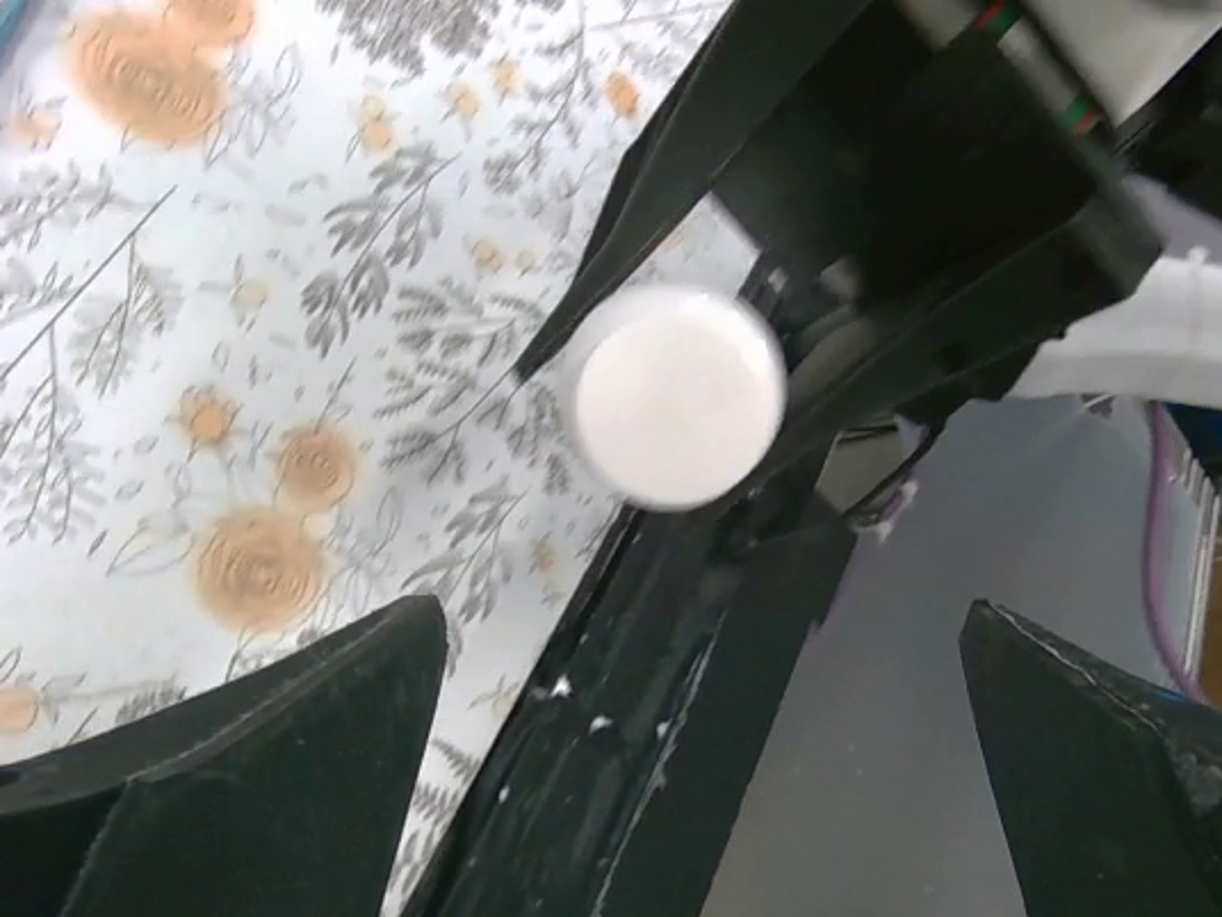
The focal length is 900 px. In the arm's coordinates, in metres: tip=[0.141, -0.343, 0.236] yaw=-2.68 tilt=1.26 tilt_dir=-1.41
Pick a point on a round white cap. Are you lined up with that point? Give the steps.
Round white cap: at (671, 384)
Spot straight below the gripper: (283, 684)
Error right in the picture ≈ 0.003 m
Error up in the picture ≈ 0.047 m
Picture right, in the arm's axes = (cos(yaw), sin(yaw)) = (cos(-2.68), sin(-2.68)) = (-0.895, -0.445)
Picture up, in the arm's axes = (-sin(yaw), cos(yaw)) = (0.445, -0.895)
Move = error right × picture right + error up × picture up = 0.003 × (-0.895, -0.445) + 0.047 × (0.445, -0.895) = (0.018, -0.043) m
New position = tip + move = (0.141, -0.343) + (0.018, -0.043) = (0.159, -0.386) m
Distance to move = √(0.018² + (-0.043)²) = 0.047 m
Lined up (within 0.02 m)? 0.047 ≥ 0.02, so no
